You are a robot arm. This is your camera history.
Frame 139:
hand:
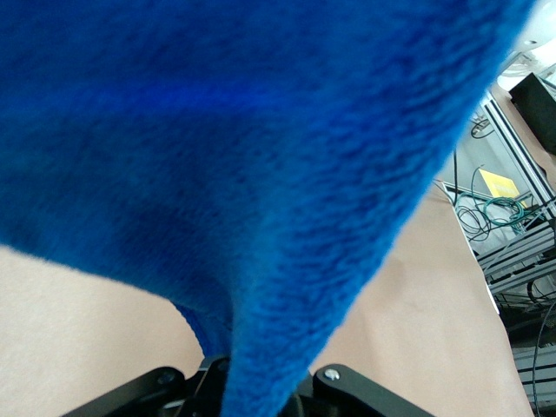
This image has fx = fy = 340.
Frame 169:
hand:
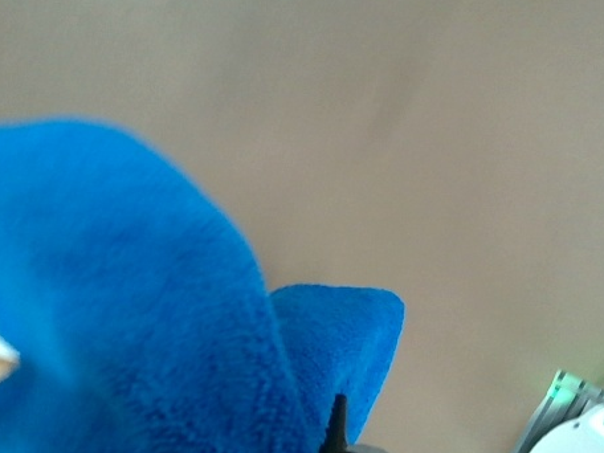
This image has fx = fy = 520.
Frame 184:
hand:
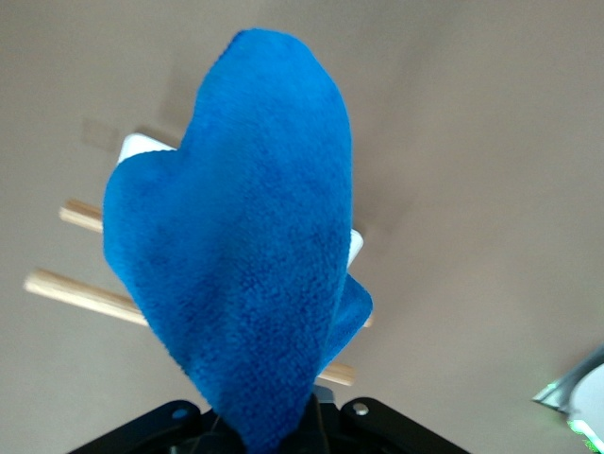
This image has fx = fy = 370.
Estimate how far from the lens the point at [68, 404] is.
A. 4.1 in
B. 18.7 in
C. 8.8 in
B.
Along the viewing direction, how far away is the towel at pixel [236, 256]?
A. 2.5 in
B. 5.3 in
B.
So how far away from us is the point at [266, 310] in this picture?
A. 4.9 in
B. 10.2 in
A.
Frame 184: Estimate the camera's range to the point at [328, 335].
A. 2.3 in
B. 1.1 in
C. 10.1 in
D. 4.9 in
D.
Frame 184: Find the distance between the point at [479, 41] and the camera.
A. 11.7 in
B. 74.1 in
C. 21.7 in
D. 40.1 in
A.
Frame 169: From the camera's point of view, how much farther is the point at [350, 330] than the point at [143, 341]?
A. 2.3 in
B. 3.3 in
A.
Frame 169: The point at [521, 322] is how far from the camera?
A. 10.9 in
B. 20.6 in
B.
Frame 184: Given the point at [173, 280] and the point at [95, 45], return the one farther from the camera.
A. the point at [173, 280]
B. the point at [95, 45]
B.
